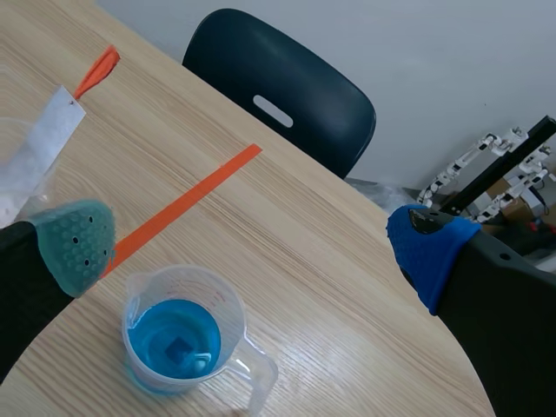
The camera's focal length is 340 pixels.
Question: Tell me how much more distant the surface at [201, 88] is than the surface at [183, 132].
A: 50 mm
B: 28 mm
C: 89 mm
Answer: C

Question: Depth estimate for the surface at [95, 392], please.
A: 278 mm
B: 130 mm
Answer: A

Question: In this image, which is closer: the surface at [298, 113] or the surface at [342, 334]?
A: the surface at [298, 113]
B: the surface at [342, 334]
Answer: B

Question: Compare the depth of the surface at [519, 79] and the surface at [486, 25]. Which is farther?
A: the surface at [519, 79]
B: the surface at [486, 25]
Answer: A

